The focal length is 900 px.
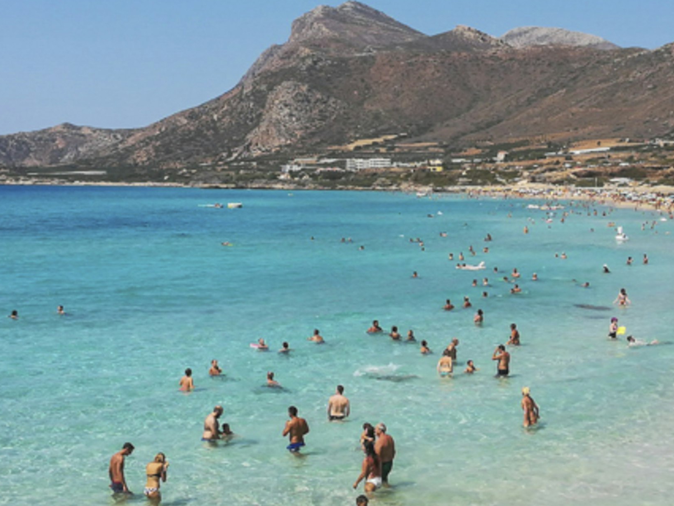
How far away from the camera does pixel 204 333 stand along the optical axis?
3178 cm

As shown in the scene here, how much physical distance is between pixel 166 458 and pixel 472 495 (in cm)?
604

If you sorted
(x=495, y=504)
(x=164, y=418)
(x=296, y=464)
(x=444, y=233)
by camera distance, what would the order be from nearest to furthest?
(x=495, y=504)
(x=296, y=464)
(x=164, y=418)
(x=444, y=233)

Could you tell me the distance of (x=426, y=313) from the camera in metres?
35.6

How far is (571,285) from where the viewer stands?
4243 cm

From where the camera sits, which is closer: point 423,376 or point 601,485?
point 601,485

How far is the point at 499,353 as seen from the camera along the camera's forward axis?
23.5 meters

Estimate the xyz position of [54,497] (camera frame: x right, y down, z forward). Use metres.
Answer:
(-4.72, 4.14, 15.23)

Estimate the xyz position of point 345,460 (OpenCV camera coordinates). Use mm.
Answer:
(179, 3914, 16607)

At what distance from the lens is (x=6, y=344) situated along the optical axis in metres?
30.4

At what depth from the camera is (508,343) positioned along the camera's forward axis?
27.7m

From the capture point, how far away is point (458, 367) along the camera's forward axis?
24.7 m

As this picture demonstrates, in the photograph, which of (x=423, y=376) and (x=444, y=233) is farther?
(x=444, y=233)

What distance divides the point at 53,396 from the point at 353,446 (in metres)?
9.00

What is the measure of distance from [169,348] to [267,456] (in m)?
12.7

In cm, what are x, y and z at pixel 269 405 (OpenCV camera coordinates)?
(-156, 363, 2114)

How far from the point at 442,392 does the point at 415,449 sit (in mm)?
4797

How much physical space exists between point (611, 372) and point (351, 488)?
11.1 meters

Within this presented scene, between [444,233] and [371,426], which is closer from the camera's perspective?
[371,426]

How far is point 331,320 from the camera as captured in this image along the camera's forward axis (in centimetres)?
3438

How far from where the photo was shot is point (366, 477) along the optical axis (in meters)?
14.8

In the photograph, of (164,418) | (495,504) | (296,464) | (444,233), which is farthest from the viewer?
(444,233)

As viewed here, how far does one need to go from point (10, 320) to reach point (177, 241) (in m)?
42.2
